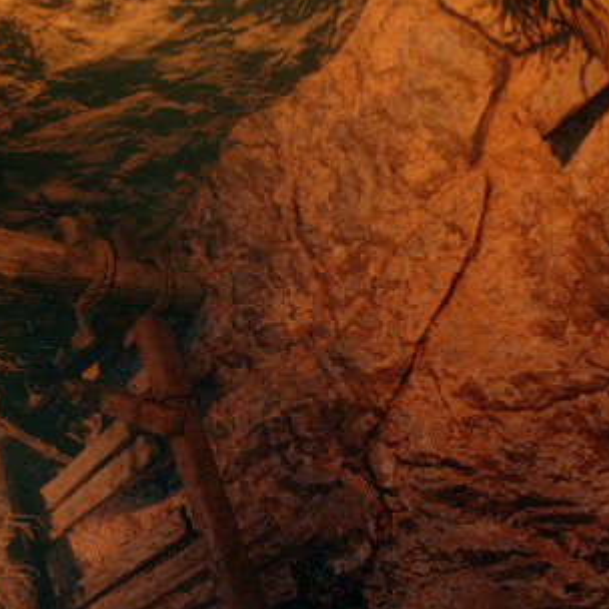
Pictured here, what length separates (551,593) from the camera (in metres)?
3.30

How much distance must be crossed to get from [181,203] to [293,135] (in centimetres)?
122

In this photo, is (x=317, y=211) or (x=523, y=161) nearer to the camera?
(x=523, y=161)

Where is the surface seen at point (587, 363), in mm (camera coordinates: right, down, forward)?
(1552, 315, 3293)

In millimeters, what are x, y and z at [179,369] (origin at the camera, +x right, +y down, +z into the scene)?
(-875, 512, 4936)

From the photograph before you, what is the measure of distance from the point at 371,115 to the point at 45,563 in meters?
4.89

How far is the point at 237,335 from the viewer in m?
5.21

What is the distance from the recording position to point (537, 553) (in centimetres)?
340

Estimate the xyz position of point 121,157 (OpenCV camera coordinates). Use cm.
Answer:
(-120, -96, 501)

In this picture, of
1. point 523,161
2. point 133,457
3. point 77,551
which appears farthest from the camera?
point 77,551

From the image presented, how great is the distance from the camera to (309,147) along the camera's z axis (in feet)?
15.8

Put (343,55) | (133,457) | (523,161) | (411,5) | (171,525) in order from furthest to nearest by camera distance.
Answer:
(133,457), (171,525), (343,55), (411,5), (523,161)

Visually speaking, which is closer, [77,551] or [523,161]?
[523,161]

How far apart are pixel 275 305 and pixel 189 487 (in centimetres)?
146

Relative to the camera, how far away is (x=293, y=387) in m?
4.71

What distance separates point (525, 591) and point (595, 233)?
208 cm

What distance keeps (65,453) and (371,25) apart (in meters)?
4.44

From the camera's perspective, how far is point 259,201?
5.24 m

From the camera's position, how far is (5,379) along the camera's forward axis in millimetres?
6148

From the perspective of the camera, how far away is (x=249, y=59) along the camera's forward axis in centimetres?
459

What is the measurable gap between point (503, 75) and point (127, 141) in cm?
256

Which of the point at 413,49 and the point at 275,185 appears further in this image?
the point at 275,185

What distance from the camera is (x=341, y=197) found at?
4593 mm
